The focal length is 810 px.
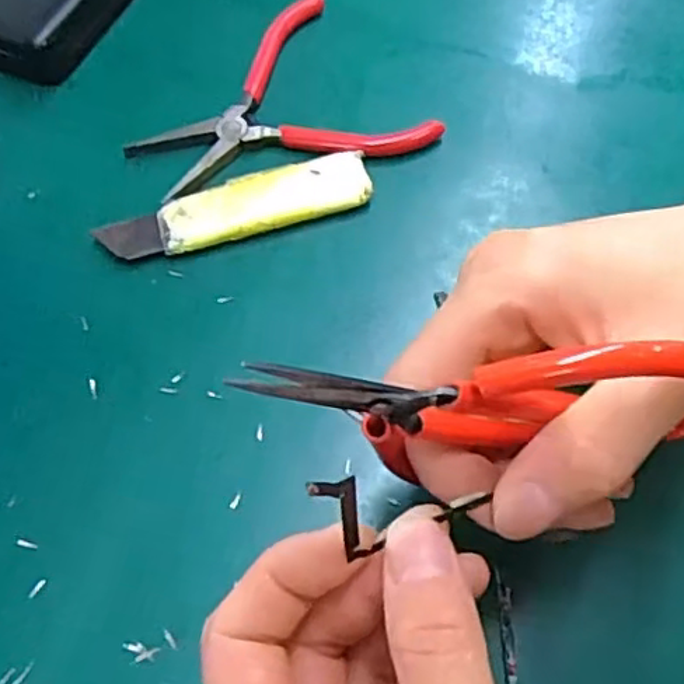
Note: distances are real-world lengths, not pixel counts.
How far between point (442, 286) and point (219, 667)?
16.3cm

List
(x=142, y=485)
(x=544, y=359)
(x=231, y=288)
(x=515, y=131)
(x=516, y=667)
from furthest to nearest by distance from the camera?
1. (x=515, y=131)
2. (x=231, y=288)
3. (x=142, y=485)
4. (x=516, y=667)
5. (x=544, y=359)

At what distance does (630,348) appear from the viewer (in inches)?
6.66

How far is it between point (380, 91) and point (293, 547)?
223 millimetres

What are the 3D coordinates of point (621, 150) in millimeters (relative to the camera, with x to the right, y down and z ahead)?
(116, -79, 329)

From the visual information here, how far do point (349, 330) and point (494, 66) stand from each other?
0.145 metres

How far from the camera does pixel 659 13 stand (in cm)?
36.0

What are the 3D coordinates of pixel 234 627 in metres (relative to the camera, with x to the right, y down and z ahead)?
(-0.024, 0.063, 0.187)

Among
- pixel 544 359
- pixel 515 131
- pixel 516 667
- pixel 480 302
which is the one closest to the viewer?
pixel 544 359

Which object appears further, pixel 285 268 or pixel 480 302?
pixel 285 268

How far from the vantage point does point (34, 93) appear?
348 mm

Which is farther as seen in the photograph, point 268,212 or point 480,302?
point 268,212

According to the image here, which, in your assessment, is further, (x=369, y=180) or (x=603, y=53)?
(x=603, y=53)

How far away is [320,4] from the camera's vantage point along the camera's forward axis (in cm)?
36.2

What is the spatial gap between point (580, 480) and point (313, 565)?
6.4cm

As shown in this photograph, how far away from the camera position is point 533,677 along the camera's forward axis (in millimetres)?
240

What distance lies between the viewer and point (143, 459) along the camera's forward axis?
276 millimetres

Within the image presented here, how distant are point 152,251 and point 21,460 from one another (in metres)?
0.086

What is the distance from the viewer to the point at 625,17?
35.9 centimetres

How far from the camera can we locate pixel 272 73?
1.130 feet

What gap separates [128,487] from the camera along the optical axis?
0.272 meters

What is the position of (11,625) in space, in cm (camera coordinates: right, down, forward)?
(-9.9, 8.5, 25.4)

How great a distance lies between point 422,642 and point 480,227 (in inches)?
7.21
